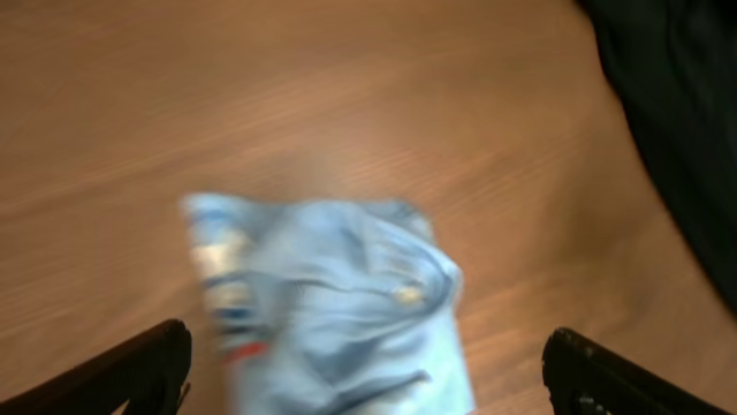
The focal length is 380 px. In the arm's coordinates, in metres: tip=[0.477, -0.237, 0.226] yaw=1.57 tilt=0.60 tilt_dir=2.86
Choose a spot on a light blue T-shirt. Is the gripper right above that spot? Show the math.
Light blue T-shirt: at (331, 280)
Spot straight below the gripper: (322, 283)
Error right in the image ≈ 0.006 m
Error up in the image ≈ 0.002 m
Image right, in the arm's axes = (cos(yaw), sin(yaw)) = (cos(1.57), sin(1.57)) = (0.001, 1.000)
Image up, in the arm's axes = (-sin(yaw), cos(yaw)) = (-1.000, 0.001)
Move = error right × image right + error up × image up = 0.006 × (0.001, 1.000) + 0.002 × (-1.000, 0.001) = (-0.002, 0.006) m
Goal = tip + move = (0.477, -0.237) + (-0.002, 0.006) = (0.475, -0.231) m
Distance to move = √((-0.002)² + 0.006²) = 0.006 m
Lined up (within 0.02 m)? 0.006 < 0.02, so yes
